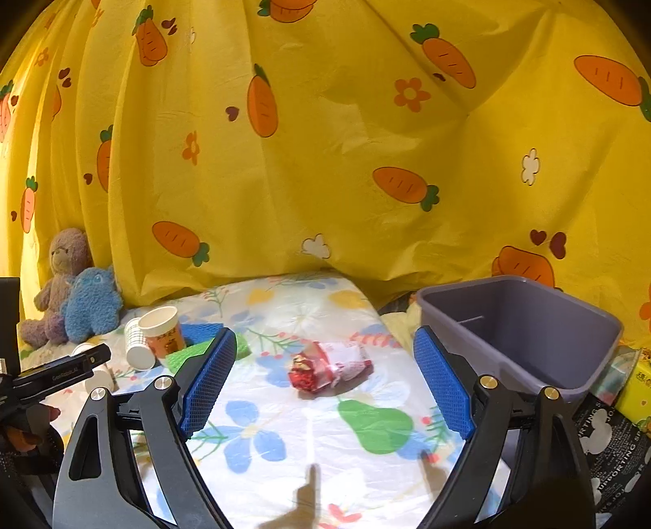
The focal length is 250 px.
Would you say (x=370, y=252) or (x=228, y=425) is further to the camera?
(x=370, y=252)

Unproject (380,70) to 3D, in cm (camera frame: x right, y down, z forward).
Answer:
(12.3, -42.2, 41.1)

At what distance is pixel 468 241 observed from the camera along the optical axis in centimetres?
54.6

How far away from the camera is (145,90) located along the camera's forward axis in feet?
1.273

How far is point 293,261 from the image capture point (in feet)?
1.768

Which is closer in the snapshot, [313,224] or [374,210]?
[313,224]

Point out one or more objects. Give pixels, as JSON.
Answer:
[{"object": "grey bin", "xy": [578, 346]}]

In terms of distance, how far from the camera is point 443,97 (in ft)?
1.386

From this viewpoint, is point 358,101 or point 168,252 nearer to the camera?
point 358,101

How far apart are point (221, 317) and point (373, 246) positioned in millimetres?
369

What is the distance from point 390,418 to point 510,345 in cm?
27.9

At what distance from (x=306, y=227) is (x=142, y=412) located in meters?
0.457

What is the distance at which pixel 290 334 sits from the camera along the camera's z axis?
38.2cm

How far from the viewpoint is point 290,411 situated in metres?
0.239

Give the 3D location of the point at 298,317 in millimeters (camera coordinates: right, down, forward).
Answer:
(-43, 87, 421)

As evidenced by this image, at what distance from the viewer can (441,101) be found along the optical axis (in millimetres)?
430

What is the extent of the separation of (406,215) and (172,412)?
0.591m

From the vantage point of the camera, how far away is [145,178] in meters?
0.473
